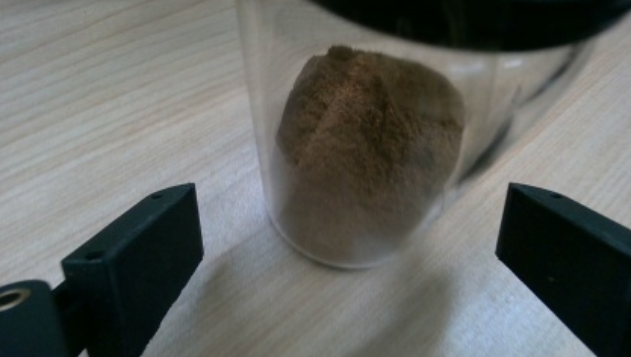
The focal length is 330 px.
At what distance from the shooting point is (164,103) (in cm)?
13.9

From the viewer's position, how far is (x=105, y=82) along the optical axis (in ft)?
0.46

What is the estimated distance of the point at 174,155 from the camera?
127mm

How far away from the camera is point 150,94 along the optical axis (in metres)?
0.14

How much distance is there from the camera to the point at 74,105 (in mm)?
131

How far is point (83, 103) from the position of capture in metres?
0.13

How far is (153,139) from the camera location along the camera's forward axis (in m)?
0.13

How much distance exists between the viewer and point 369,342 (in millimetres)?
97

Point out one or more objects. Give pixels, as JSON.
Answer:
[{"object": "small jar", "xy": [366, 149]}]
